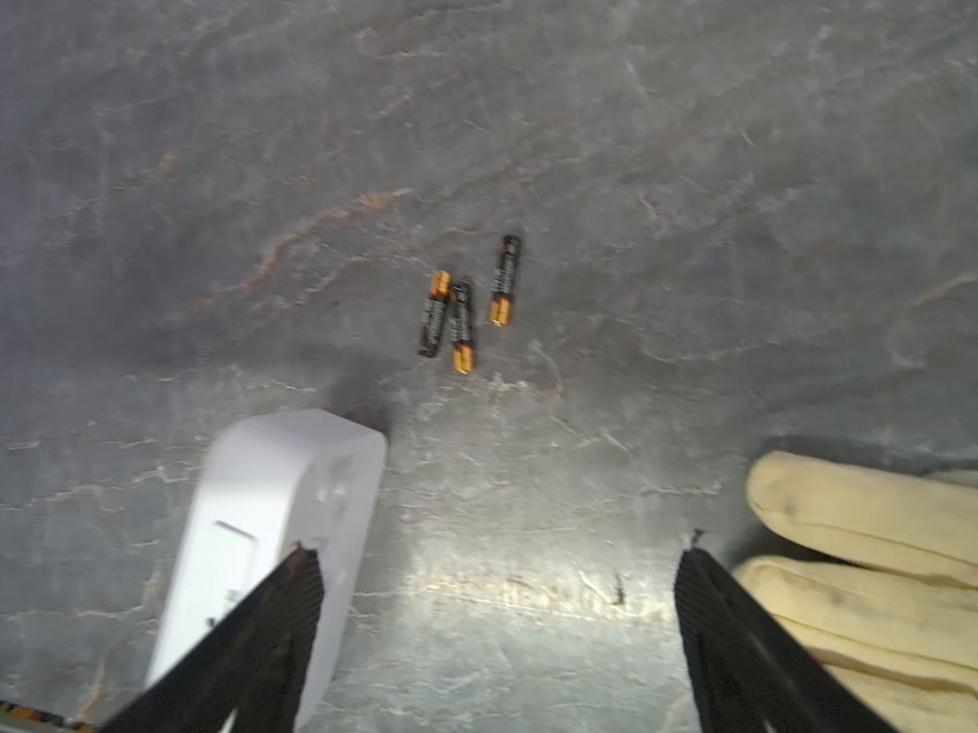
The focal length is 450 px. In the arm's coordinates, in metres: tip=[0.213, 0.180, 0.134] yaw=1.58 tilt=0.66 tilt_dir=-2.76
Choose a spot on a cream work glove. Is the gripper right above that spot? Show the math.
Cream work glove: pixel (974, 632)
Going straight down, the gripper lands at: (567, 476)
Offset right in the image ≈ 0.148 m
Offset up in the image ≈ -0.042 m
Image right, in the arm's axes = (cos(yaw), sin(yaw)) = (cos(1.58), sin(1.58)) = (-0.009, 1.000)
Image up, in the arm's axes = (-sin(yaw), cos(yaw)) = (-1.000, -0.009)
Move = offset right × image right + offset up × image up = 0.148 × (-0.009, 1.000) + (-0.042) × (-1.000, -0.009) = (0.041, 0.148) m
Goal = tip + move = (0.213, 0.180) + (0.041, 0.148) = (0.254, 0.328) m
Length of the move = √(0.041² + 0.148²) = 0.154 m
Lined up (within 0.02 m)? 0.154 ≥ 0.02, so no
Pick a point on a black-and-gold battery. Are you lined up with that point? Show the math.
Black-and-gold battery: pixel (461, 293)
Going straight down, the gripper lands at: (567, 476)
Offset right in the image ≈ -0.053 m
Offset up in the image ≈ 0.086 m
Image right, in the arm's axes = (cos(yaw), sin(yaw)) = (cos(1.58), sin(1.58)) = (-0.009, 1.000)
Image up, in the arm's axes = (-sin(yaw), cos(yaw)) = (-1.000, -0.009)
Move = offset right × image right + offset up × image up = -0.053 × (-0.009, 1.000) + 0.086 × (-1.000, -0.009) = (-0.086, -0.054) m
Goal = tip + move = (0.213, 0.180) + (-0.086, -0.054) = (0.127, 0.126) m
Length of the move = √((-0.086)² + (-0.054)²) = 0.102 m
Lined up (within 0.02 m)? 0.102 ≥ 0.02, so no
